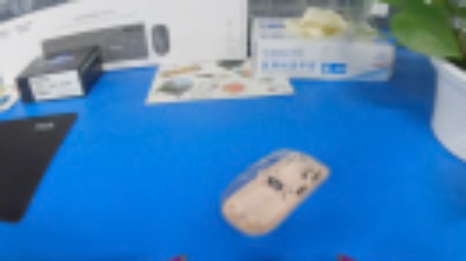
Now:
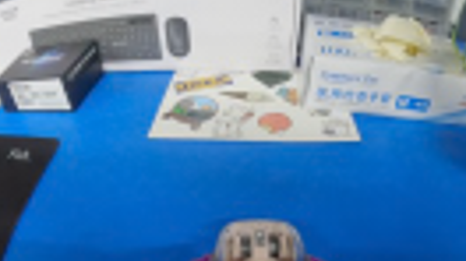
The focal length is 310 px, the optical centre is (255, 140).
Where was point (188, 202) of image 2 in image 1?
[178, 133]
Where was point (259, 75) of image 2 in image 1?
[221, 63]
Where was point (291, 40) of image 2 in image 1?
[242, 37]
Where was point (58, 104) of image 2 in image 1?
[72, 91]
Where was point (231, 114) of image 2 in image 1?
[203, 87]
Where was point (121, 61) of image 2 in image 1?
[118, 61]
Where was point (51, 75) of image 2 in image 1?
[68, 68]
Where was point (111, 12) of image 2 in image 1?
[110, 23]
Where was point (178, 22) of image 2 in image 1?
[161, 29]
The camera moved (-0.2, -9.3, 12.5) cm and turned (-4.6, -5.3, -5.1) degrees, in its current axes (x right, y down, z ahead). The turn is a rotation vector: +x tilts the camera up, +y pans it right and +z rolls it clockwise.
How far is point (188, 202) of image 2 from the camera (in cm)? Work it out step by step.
Match in image 1: (178, 133)
Lens distortion: small
Without the rotation = (178, 133) rotated by (4.6, 5.3, 5.1) degrees = (209, 103)
Shift in y = 103 − 202 = -99 px
Pixels from centre = 103 − 140 = -37 px
Depth = (focal length × move down − pixels from centre × move ahead) / shift = (310 × (-9.3) − (-37) × 12.5) / (-99) = (-2883 − (-462.5)) / (-99) = -2420.5 / (-99) = 24.4 cm
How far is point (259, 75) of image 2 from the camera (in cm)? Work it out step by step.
Match in image 1: (221, 63)
Lens distortion: small
Without the rotation = (221, 63) rotated by (4.6, 5.3, 5.1) degrees = (258, 35)
Shift in y = 35 − 75 = -40 px
Pixels from centre = 35 − 140 = -105 px
Depth = (focal length × move down − pixels from centre × move ahead) / shift = (310 × (-9.3) − (-105) × 12.5) / (-40) = (-2883 − (-1312.5)) / (-40) = -1570.5 / (-40) = 39.3 cm
